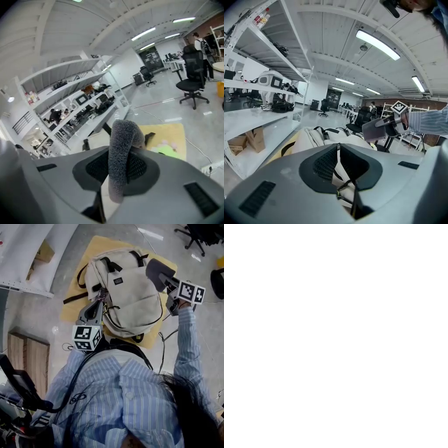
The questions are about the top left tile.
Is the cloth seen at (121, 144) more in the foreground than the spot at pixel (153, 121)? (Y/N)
Y.
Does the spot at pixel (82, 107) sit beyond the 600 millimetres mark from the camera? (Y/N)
Y.
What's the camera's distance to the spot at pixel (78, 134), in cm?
Around 122.6 centimetres.
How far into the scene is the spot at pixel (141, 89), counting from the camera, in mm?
Around 3452 millimetres.
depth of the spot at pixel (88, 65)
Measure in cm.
Around 158.1 centimetres.
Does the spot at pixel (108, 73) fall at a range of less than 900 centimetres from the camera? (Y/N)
Y.
